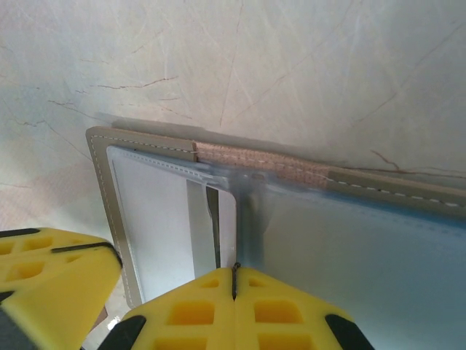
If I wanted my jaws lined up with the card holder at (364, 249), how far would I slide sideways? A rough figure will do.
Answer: The sideways correction needed to align the end effector with the card holder at (364, 249) is 0.04 m right.
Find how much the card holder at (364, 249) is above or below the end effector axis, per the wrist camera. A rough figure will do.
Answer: The end-effector-frame vertical offset from the gripper line to the card holder at (364, 249) comes out to 0.02 m up.
